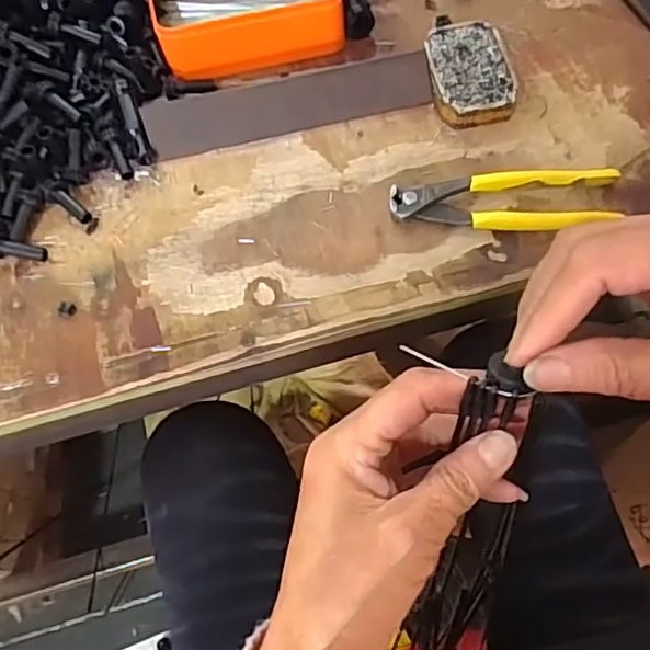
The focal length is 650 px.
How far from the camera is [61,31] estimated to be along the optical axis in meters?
0.534

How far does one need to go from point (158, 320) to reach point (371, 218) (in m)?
0.165

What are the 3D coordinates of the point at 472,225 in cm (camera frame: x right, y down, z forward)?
(10.6, -7.0, 45.6)

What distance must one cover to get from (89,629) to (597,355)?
1.049 m

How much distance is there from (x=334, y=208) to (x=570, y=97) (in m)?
0.207

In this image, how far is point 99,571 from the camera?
93.4cm

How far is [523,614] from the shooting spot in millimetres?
473

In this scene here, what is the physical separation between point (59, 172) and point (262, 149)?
146 millimetres

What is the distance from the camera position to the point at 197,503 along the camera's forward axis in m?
0.442

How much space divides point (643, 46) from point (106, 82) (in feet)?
1.403

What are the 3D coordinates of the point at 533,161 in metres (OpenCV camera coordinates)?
(0.158, -0.123, 0.483)

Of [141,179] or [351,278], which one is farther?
[141,179]

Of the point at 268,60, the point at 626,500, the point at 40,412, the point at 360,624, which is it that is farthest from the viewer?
the point at 626,500

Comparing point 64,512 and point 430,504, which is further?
point 64,512

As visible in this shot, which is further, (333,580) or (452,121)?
(452,121)

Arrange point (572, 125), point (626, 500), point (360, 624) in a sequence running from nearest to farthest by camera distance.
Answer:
point (360, 624), point (572, 125), point (626, 500)

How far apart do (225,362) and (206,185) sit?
0.141 metres

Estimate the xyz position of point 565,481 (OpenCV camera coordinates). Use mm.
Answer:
(169, 110, 435)

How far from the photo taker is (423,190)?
46.8cm

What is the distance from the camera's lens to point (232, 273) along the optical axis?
46.6 centimetres

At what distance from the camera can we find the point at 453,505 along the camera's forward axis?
0.788ft

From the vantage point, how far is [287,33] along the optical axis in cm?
53.1

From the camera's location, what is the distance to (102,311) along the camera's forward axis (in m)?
0.459
